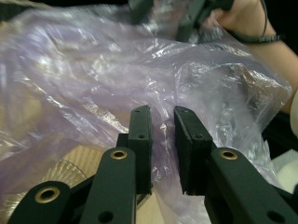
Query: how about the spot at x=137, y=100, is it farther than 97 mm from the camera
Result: yes
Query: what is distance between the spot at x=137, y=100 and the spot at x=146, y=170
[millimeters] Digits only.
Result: 75
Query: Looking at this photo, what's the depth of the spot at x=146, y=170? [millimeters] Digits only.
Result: 79
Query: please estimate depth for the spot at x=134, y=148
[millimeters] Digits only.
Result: 78
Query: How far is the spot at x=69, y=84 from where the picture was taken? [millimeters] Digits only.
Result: 169
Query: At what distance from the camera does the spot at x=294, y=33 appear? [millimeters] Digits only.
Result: 971
